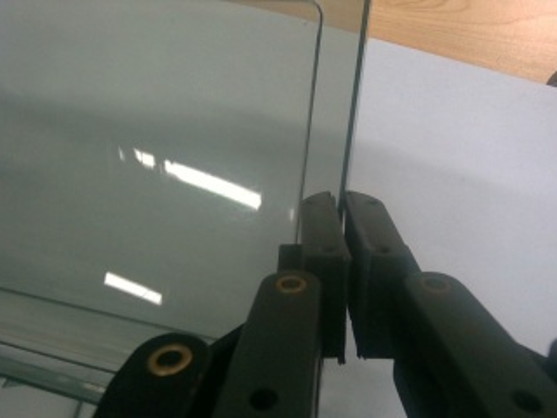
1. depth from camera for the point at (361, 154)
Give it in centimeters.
17.1cm
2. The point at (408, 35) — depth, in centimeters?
20.8cm
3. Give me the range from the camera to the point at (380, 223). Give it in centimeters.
9.0cm
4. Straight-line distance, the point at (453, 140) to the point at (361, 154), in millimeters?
41mm
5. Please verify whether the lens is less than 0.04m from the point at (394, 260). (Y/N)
N
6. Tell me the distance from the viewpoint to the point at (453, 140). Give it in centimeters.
16.4cm
